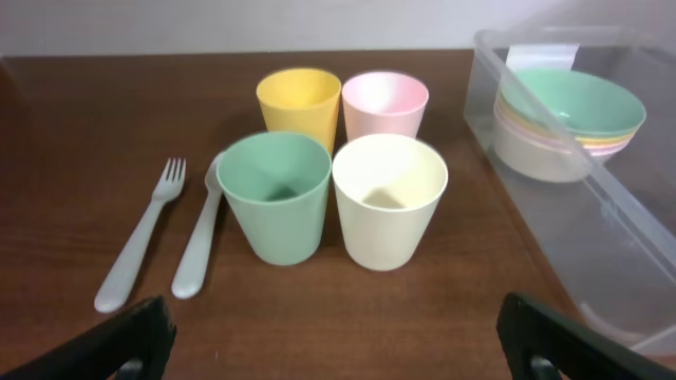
> Which would be the incorrect pick if the instruction was 'take the one on the left in this view', the pink cup at (386, 96) or the teal cup at (273, 170)?
the pink cup
> Which of the teal cup at (273, 170) or the pink cup at (386, 96) sits with a smaller gap to the image's lower border?
the teal cup
> Which side of the container at (599, 217) would you tap to send it away from the middle of the picture, left or right?
left
